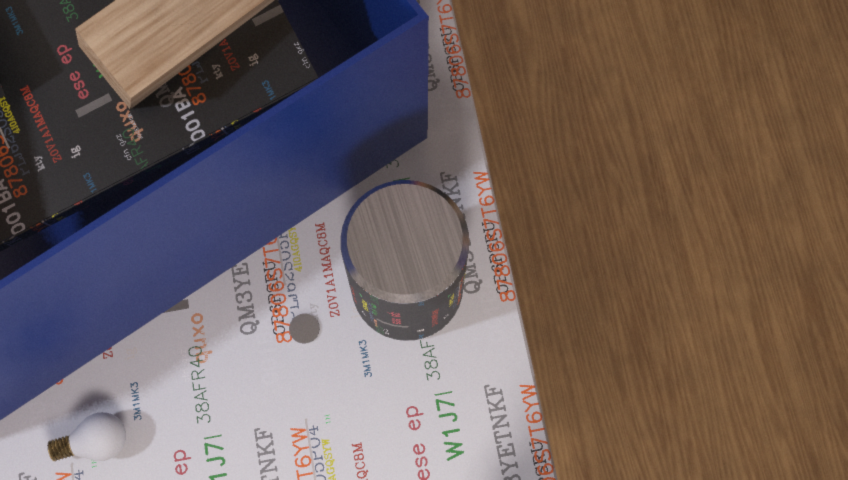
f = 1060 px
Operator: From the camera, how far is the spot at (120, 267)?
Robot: 23.7 in.
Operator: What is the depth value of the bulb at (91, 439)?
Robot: 25.6 in.
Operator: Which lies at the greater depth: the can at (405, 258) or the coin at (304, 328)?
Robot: The coin.
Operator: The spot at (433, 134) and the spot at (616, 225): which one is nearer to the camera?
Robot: The spot at (433, 134).
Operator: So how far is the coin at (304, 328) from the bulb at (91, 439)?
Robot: 5.8 in.
